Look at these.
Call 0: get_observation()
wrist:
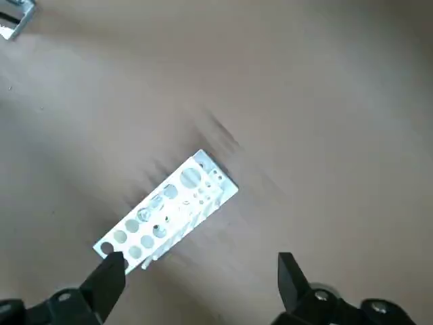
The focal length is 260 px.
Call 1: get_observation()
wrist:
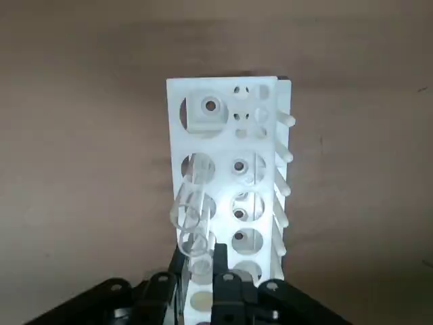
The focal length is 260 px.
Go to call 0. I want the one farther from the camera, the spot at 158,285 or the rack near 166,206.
spot at 158,285
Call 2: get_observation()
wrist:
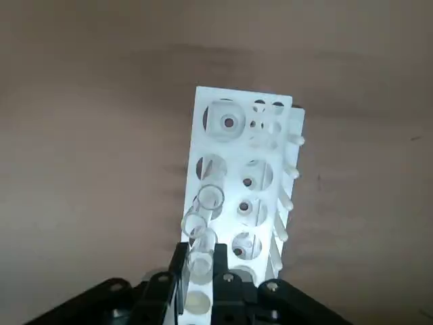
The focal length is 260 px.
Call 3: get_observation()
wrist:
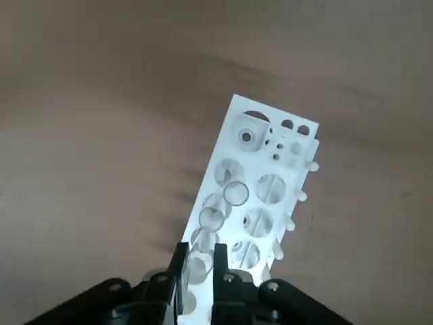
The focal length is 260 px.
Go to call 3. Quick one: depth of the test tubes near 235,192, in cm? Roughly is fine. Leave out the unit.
18
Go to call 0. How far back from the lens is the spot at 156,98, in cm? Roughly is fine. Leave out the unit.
45
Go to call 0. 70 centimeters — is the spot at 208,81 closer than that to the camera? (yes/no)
Yes
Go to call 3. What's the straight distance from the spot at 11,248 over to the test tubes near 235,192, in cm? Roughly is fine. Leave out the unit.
31
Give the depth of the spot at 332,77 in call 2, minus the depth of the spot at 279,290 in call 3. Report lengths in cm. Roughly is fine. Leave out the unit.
17
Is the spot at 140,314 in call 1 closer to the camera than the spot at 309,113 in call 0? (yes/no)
Yes
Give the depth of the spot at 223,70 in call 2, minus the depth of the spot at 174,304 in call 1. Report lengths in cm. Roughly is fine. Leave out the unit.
17
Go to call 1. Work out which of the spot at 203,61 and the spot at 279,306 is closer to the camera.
spot at 279,306
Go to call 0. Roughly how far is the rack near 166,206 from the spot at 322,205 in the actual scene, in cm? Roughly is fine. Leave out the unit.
27
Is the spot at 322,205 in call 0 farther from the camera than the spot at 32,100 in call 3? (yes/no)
Yes
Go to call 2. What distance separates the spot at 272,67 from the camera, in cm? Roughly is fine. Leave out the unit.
27
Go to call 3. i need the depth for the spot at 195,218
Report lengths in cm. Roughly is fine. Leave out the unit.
19
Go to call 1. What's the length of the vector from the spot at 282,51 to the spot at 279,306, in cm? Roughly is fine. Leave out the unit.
22
